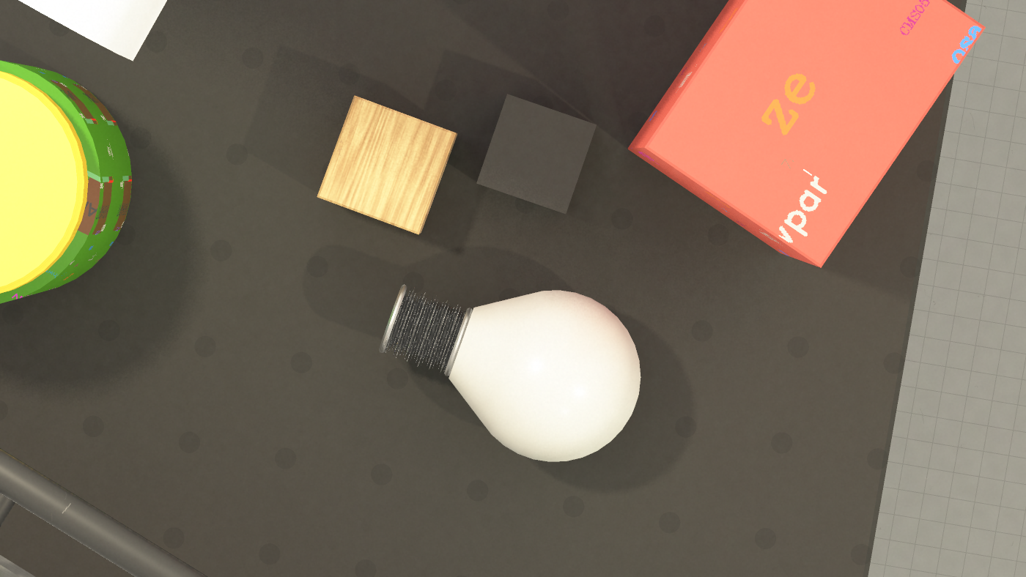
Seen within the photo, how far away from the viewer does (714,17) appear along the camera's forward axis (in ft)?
4.285

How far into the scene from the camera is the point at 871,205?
1.308 metres

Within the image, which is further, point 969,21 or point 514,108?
point 514,108

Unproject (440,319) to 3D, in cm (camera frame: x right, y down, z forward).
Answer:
(-2.5, 1.1, 127.1)

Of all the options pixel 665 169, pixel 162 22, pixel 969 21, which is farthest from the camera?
pixel 162 22

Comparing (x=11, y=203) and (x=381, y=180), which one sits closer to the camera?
(x=11, y=203)

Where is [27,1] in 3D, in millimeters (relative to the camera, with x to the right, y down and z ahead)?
(-127, -75, 971)

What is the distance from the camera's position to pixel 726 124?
1.131m

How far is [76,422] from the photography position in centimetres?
131.1

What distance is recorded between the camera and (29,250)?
1.185 metres

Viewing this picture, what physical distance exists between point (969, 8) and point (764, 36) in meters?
0.835

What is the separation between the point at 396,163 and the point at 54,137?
0.452ft

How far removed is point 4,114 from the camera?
3.882 ft

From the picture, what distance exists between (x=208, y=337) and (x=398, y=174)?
0.097 meters

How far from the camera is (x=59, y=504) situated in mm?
1065

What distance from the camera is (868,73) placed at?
3.710 feet

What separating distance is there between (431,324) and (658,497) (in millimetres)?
108
